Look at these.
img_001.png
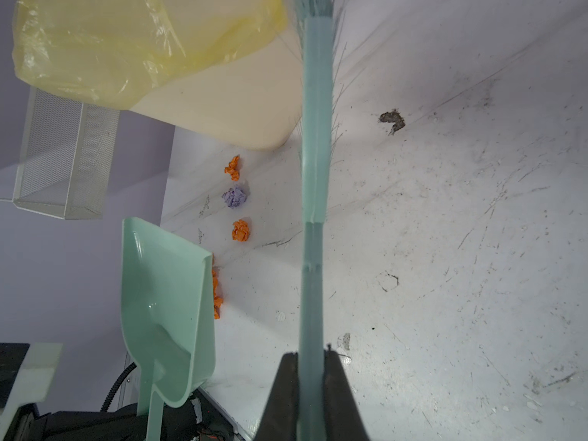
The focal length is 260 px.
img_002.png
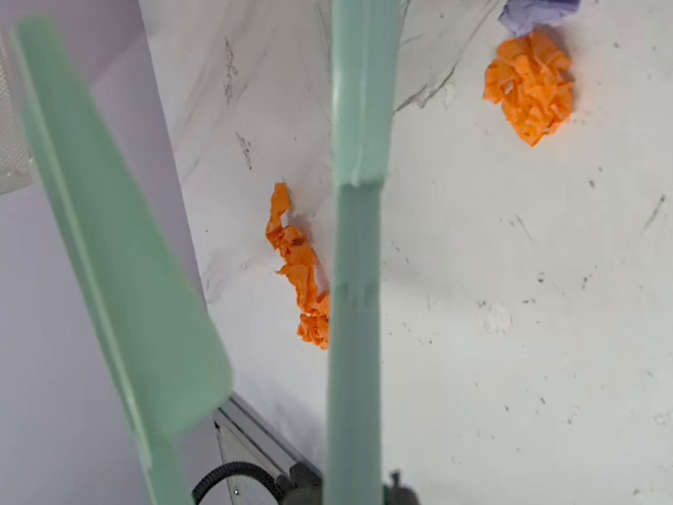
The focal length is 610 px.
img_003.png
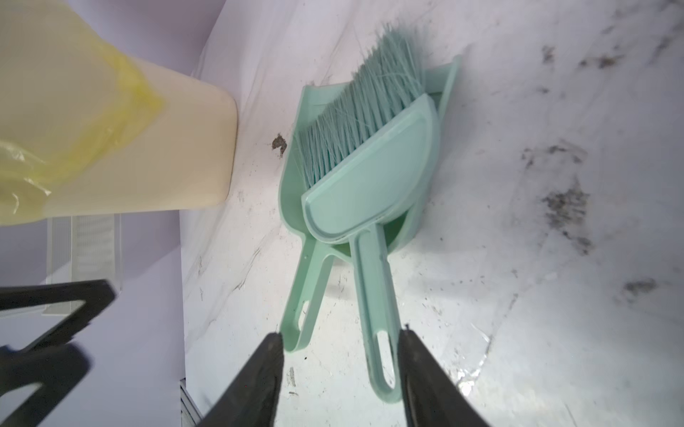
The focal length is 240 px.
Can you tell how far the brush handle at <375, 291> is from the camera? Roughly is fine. 127mm
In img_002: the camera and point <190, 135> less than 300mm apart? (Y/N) N
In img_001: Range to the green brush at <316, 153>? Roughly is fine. 88mm
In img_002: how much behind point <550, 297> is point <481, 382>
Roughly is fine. 54mm
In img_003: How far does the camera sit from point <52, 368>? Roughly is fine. 105mm
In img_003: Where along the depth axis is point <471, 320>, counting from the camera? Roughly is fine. 137mm
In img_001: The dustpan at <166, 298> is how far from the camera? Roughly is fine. 263mm
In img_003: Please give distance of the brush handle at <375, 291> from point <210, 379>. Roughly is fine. 509mm
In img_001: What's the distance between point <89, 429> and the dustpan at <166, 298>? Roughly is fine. 115mm
